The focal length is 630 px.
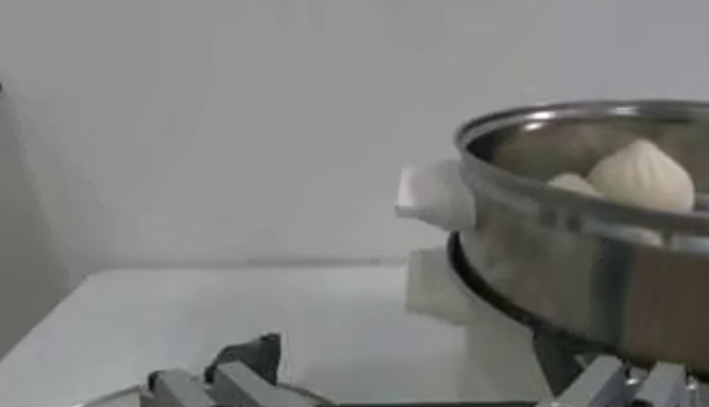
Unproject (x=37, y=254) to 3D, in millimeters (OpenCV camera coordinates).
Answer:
(-382, 61, 772)

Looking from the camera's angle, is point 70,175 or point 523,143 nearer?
point 523,143

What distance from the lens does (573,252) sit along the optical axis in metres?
0.278

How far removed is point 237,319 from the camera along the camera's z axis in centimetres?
63.3

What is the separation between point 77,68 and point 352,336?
424 mm

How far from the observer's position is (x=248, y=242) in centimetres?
75.8

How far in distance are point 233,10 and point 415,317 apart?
0.375 metres

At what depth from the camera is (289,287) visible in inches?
27.56

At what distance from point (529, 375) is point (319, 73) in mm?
452

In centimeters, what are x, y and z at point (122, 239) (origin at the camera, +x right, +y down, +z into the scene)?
(-27.7, 4.2, 76.3)

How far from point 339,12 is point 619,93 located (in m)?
0.318

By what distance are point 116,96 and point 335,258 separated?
1.014 feet

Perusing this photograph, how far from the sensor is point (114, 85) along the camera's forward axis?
2.323ft

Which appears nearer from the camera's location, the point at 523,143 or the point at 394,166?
the point at 523,143

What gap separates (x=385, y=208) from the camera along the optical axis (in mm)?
738

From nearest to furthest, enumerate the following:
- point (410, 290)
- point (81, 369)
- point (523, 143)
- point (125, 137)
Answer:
point (410, 290) → point (523, 143) → point (81, 369) → point (125, 137)

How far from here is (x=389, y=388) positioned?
1.691 feet

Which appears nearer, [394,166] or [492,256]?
[492,256]

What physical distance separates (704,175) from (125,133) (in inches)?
23.08

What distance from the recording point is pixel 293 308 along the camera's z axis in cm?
65.1

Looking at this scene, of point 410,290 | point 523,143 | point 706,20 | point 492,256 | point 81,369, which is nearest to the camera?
point 492,256

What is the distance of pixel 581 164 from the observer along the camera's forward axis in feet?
1.565

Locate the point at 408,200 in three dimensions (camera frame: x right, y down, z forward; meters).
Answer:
(0.031, -0.002, 0.361)
